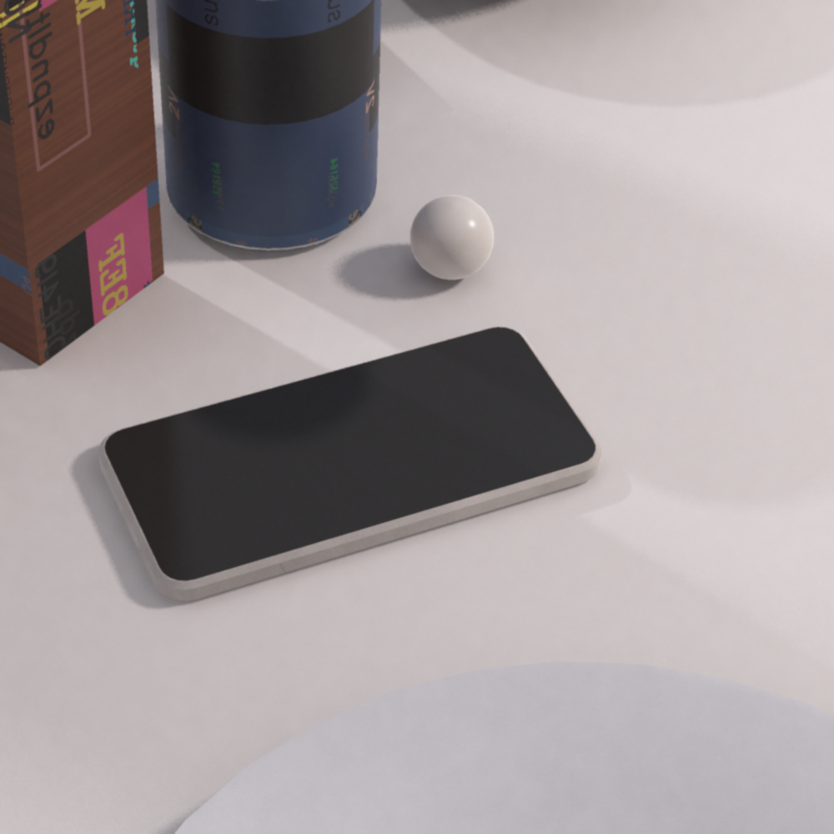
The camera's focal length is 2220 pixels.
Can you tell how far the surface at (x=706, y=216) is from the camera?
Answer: approx. 0.783 metres
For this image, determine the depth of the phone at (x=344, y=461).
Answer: approx. 0.680 metres
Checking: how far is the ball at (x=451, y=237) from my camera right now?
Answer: approx. 0.734 metres
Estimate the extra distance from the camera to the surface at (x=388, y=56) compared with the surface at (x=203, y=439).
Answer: approx. 0.161 metres
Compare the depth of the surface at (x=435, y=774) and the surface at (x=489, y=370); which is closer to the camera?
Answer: the surface at (x=435, y=774)
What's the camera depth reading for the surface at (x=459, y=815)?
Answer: approx. 0.587 metres
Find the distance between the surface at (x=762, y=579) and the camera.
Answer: approx. 0.662 metres
